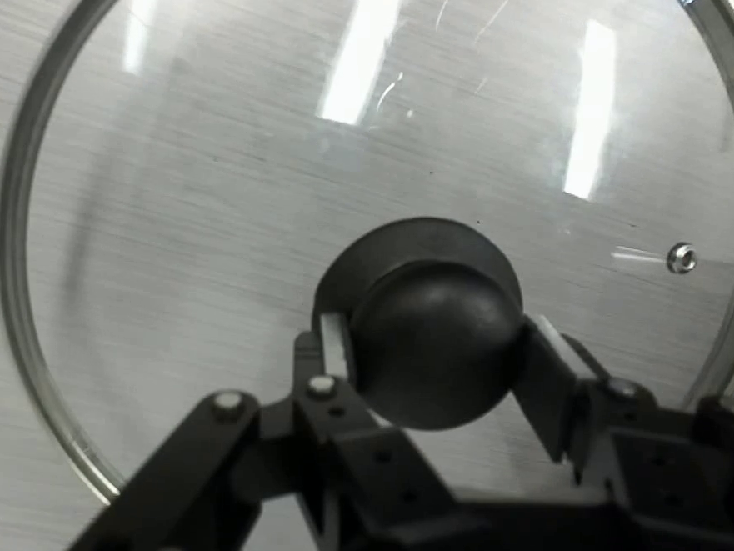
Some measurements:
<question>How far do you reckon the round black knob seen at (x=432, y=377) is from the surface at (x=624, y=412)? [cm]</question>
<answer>4.5 cm</answer>
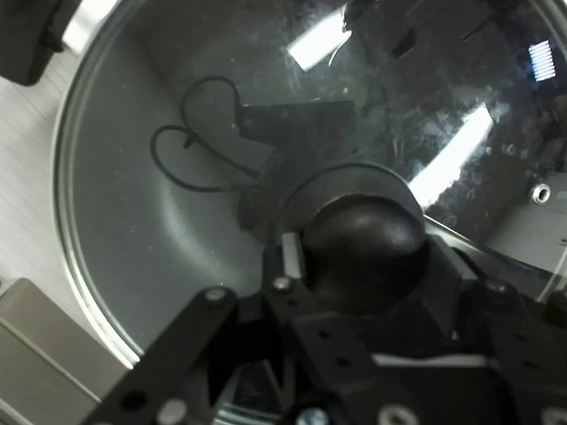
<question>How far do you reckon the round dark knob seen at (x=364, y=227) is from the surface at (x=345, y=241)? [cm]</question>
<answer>0.8 cm</answer>
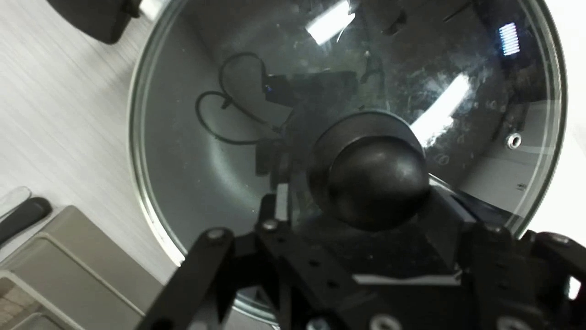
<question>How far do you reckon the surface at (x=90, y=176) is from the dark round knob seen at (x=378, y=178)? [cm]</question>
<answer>26.7 cm</answer>
